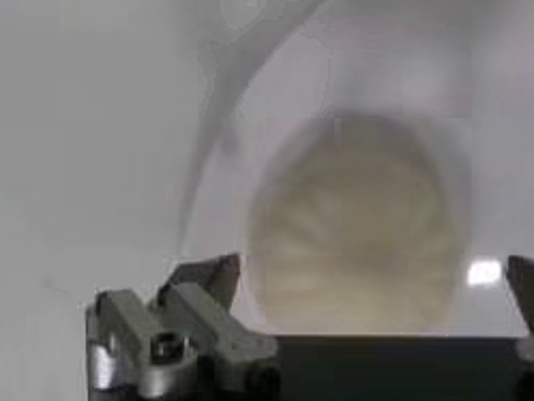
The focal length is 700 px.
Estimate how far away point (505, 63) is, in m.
0.287
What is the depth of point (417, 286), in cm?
29.2
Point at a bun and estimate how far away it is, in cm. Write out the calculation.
Location: (346, 228)
Opposite edges: (247, 221), (466, 221)
Apparent size = 466 - 247 = 219 px
Actual size ≈ 9.1 cm
Distance from the camera = focal length * actual size / apparent size = 700 * 9.1 / 219 = 29.1 cm
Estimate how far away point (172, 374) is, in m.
0.142
